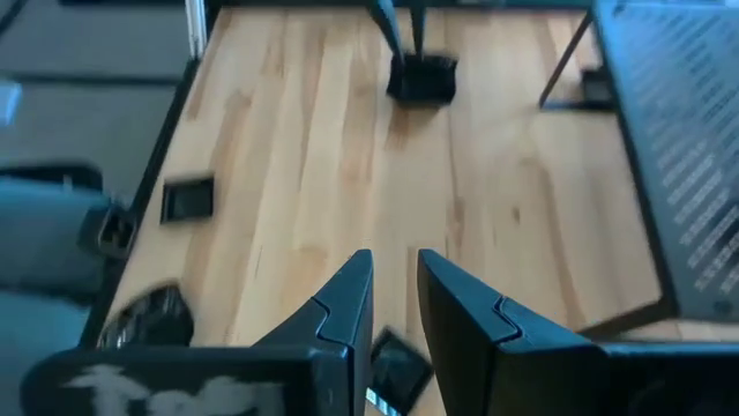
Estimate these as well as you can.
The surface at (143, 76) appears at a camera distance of 1732 mm.
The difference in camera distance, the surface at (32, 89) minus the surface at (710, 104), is 1409 mm.
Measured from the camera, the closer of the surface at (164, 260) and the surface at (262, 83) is the surface at (164, 260).
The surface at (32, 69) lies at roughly 1783 mm from the camera.
